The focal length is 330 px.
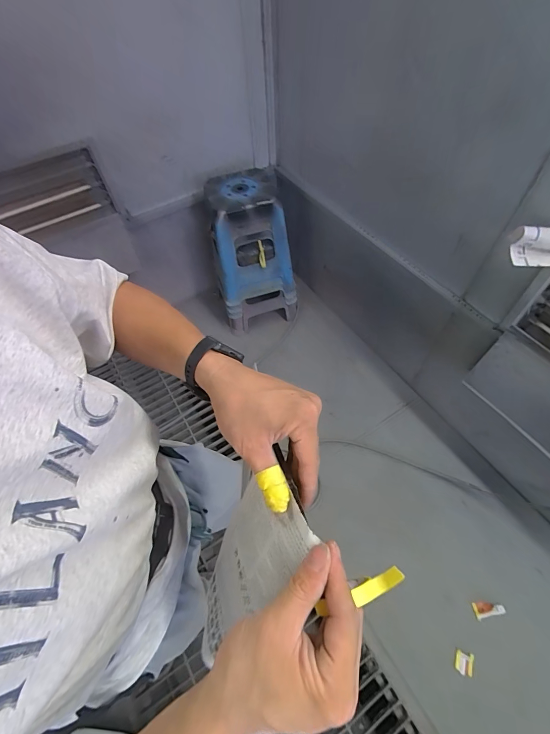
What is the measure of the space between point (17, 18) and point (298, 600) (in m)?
1.47

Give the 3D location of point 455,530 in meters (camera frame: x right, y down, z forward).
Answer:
(0.673, 0.609, 1.246)

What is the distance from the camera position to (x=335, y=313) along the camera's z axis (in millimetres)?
1765

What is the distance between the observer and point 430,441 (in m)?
1.43

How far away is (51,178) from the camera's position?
1124 millimetres

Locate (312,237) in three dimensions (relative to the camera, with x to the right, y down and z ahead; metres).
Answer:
(0.176, -0.605, 1.559)

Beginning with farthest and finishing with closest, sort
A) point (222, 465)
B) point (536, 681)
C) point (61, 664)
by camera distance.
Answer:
point (536, 681), point (222, 465), point (61, 664)

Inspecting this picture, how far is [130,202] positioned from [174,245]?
0.24 metres

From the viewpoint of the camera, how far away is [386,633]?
1.14 meters

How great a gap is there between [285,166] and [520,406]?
4.331 feet

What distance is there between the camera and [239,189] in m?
1.28

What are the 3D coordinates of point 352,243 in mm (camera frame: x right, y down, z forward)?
(319, -505, 1366)

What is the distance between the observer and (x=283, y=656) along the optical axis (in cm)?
21.0

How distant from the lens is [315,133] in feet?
4.32

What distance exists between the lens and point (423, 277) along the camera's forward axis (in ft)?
3.92

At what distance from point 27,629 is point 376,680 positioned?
1284 mm

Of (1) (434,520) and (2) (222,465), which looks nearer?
(2) (222,465)

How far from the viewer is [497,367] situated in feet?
3.52

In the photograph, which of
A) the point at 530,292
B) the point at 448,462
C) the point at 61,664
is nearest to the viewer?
the point at 61,664

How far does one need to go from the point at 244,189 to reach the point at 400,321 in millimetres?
832

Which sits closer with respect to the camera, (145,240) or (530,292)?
(530,292)

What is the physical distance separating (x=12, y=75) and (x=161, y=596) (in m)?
1.44

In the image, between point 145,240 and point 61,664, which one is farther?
point 145,240
